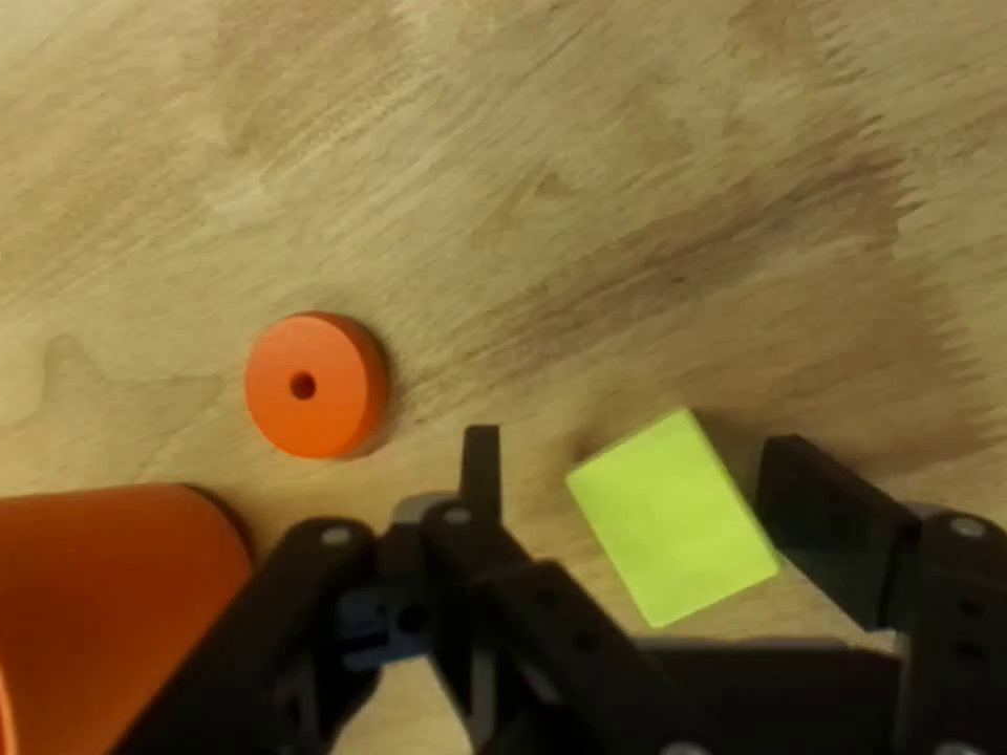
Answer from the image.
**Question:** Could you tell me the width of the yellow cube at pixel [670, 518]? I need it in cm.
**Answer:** 2.9 centimeters.

